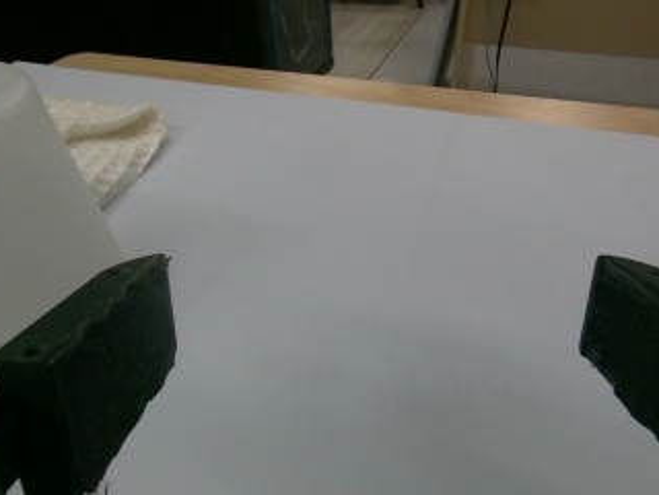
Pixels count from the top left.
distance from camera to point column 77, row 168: 0.180 m.
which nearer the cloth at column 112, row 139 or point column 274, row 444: Point column 274, row 444.
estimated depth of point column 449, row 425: 0.180 m.
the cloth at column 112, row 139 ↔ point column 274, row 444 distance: 0.269 m.
